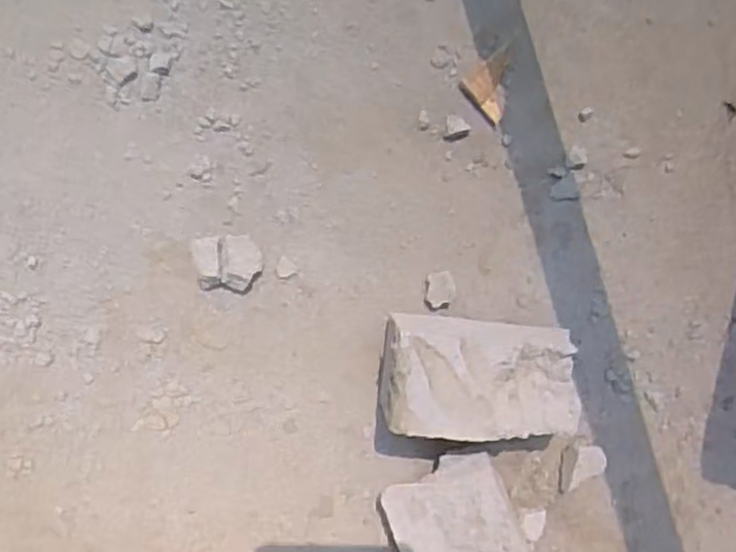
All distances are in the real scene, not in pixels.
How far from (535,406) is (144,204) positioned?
0.951 ft

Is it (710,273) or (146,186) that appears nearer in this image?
(146,186)

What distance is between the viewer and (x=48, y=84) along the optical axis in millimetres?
498

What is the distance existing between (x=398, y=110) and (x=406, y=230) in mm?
85

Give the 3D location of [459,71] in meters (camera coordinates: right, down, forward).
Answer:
(0.065, -0.145, 0.529)

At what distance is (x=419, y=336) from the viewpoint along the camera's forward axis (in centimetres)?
44.2

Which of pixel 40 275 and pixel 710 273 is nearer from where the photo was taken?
pixel 40 275

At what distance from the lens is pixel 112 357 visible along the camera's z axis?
0.50 metres

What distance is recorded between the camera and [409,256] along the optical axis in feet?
1.72

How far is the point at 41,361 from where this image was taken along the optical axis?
490 millimetres

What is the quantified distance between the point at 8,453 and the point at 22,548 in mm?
62

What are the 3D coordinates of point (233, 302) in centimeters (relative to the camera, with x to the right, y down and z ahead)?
(-9.1, 1.8, 50.7)

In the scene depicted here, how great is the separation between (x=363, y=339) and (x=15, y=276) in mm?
230

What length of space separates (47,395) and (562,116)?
0.40 m

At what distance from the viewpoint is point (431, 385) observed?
17.53 inches

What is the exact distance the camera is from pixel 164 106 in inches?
19.92

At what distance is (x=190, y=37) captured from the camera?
51.0cm

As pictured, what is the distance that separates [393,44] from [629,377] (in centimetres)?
29.5

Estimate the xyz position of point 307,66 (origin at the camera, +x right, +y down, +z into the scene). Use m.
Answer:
(-0.042, -0.146, 0.521)

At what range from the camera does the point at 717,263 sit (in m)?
0.56
